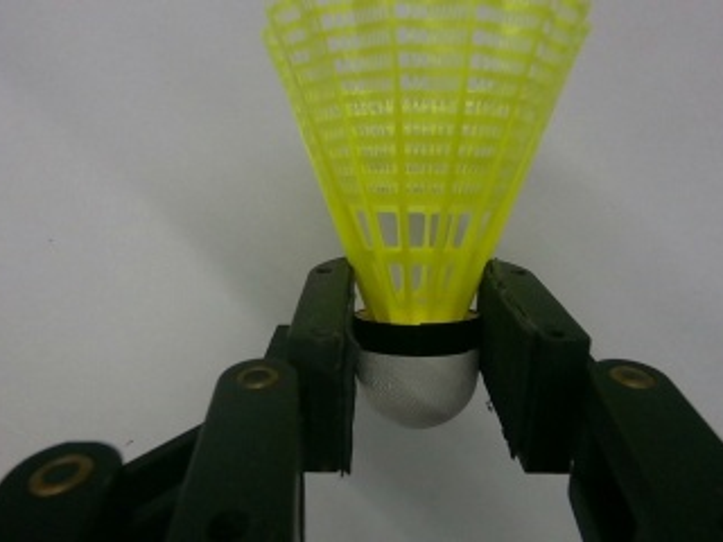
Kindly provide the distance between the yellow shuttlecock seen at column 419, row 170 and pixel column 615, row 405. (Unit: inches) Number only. 1.7
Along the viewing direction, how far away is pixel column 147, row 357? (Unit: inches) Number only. 5.5
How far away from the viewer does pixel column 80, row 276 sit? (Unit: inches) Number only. 5.6
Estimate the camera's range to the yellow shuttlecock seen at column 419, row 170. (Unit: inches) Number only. 3.1
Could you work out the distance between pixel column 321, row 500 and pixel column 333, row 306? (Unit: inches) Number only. 2.9
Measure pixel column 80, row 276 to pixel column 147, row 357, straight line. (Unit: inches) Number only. 1.2
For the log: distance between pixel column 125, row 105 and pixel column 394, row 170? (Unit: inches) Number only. 4.6
